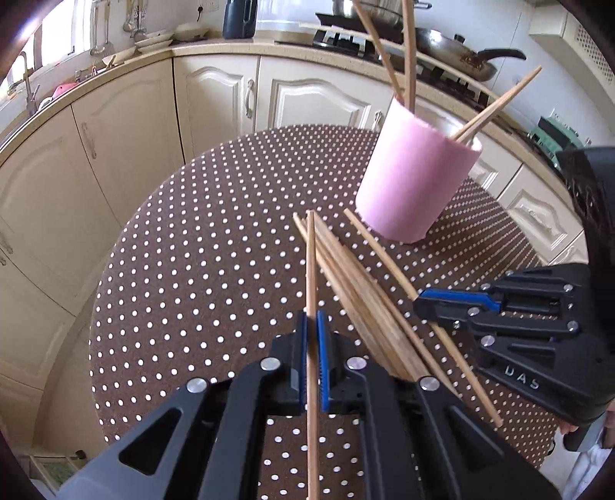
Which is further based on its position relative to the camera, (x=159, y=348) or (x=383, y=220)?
(x=383, y=220)

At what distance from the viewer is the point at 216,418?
0.06 metres

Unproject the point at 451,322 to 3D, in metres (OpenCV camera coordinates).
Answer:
(0.100, 0.047, 0.141)

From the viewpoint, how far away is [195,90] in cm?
64.0

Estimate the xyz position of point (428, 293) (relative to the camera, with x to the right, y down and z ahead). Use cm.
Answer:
(8.9, 2.8, 16.0)

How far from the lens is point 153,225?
0.17 m

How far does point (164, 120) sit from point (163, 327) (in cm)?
95.7

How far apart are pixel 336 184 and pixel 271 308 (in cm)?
14.9

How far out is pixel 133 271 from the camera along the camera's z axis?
0.15 meters

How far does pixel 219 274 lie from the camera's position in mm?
161

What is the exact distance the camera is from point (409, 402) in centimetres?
6.4

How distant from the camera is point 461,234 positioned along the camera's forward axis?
23.6 centimetres

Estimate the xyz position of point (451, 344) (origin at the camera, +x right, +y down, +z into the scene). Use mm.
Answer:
(113, 70, 155)

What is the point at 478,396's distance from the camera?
13.1 cm

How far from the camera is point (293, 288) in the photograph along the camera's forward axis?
0.17m

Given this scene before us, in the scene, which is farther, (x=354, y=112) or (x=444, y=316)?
(x=354, y=112)

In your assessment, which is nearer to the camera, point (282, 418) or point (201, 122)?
point (282, 418)

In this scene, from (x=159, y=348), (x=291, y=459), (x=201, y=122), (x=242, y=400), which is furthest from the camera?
(x=201, y=122)

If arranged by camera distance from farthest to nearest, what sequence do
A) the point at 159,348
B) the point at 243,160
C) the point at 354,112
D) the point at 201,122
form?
1. the point at 201,122
2. the point at 354,112
3. the point at 243,160
4. the point at 159,348

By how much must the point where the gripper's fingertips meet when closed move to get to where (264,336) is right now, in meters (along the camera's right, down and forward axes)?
(-0.028, 0.016, 0.012)

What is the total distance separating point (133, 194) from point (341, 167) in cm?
89.9

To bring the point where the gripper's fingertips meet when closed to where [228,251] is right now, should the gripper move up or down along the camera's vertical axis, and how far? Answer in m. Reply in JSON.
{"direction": "up", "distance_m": 0.039}

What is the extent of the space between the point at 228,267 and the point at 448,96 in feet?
2.05

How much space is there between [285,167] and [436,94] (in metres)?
0.48

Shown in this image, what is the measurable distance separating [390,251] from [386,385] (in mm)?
148

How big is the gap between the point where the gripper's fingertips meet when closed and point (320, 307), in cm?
3.1

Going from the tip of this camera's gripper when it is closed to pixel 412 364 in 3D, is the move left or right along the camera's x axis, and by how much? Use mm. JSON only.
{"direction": "right", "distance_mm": 71}
